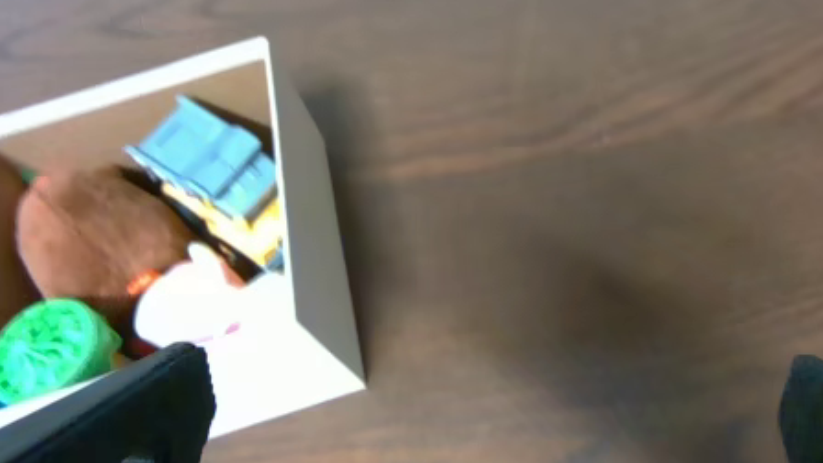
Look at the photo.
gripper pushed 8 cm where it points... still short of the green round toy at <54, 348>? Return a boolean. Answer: true
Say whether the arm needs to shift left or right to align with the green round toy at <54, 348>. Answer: left
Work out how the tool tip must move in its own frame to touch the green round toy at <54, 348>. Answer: left: 20.7 cm, down: 11.7 cm and forward: 14.9 cm
